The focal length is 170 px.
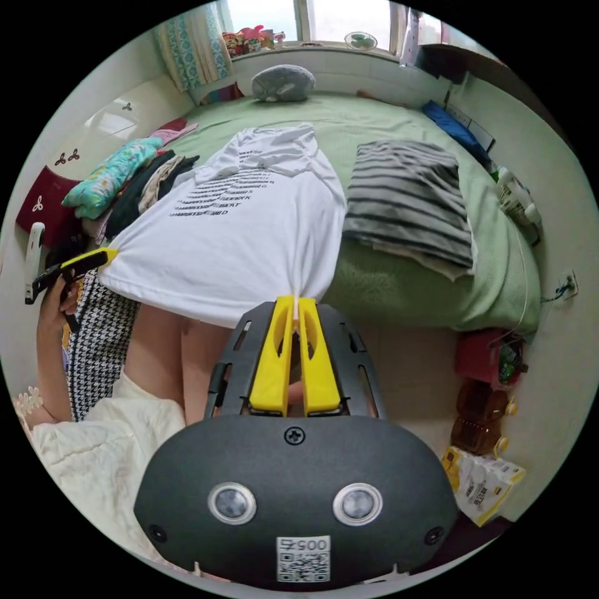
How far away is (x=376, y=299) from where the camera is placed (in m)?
0.328

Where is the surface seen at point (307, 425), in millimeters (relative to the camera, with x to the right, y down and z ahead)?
(2, 39, 47)

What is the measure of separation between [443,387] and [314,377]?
102.7 cm

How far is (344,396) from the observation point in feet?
0.203

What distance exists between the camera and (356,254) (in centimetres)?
31.3

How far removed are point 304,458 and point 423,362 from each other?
0.933 metres

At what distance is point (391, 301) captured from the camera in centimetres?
32.4

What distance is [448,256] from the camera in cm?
25.5

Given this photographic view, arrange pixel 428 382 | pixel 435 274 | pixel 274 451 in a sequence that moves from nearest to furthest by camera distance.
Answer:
pixel 274 451, pixel 435 274, pixel 428 382

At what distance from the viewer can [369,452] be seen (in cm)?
3.9

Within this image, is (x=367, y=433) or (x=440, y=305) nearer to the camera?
(x=367, y=433)

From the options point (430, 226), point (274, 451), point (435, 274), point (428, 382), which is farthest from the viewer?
point (428, 382)

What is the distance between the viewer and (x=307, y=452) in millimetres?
40

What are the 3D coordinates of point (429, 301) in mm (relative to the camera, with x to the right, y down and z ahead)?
(276, -3, 315)

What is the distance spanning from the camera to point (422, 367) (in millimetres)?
699

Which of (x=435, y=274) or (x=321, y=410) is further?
(x=435, y=274)

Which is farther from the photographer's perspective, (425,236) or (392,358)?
(392,358)

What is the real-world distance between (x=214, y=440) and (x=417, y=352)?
0.922 m

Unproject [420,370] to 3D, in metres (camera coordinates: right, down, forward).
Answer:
(0.582, 0.329, 0.697)

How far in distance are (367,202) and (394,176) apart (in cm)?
9.3

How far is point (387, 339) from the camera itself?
74.5 centimetres

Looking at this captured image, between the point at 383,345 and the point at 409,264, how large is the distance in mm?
543

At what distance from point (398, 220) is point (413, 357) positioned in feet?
2.331
